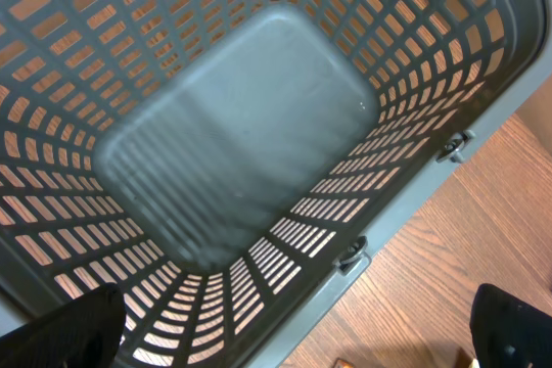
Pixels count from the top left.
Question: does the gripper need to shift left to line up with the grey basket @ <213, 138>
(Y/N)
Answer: Y

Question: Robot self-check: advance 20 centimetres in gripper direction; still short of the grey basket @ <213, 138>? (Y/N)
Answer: Y

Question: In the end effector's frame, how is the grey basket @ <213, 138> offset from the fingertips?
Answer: 10.7 centimetres to the left; 6.9 centimetres down; 35.9 centimetres forward

